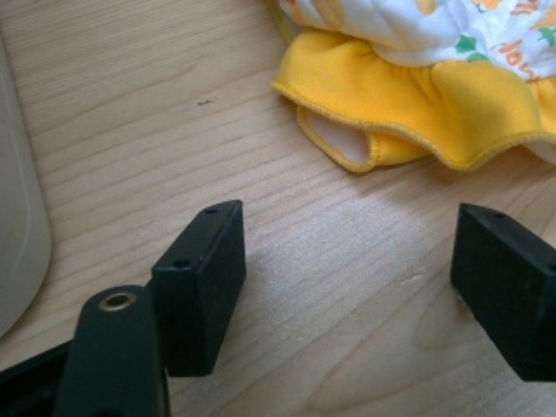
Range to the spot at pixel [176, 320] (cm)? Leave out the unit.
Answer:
6.8
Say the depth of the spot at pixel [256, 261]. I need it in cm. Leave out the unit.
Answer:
11.0
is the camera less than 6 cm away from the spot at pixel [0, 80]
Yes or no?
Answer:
No.
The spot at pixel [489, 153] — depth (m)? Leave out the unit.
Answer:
0.094
